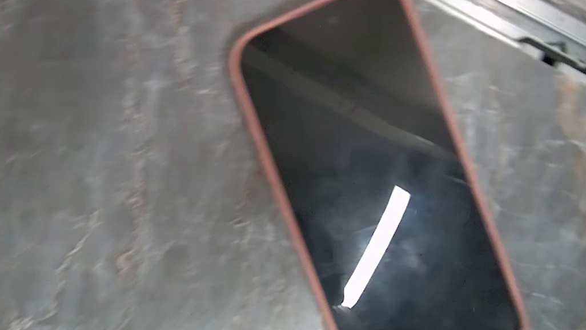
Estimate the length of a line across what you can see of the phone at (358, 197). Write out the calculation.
Physical size ≈ 7.4 cm
Edge pixels: (288, 225), (465, 155)
Size in the image = sqrt((465 - 288)^2 + (225 - 155)^2) = 190 px
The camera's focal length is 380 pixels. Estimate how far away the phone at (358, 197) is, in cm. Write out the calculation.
Distance from the camera = focal length * physical size / size in the image = 380 * 7.4 / 190 = 14.8 cm
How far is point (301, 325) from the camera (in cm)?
16.4
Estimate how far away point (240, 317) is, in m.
0.165
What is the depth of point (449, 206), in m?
0.152
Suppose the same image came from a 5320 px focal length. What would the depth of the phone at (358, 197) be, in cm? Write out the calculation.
Distance from the camera = focal length * physical size / size in the image = 5320 * 7.4 / 190 = 207.2 cm
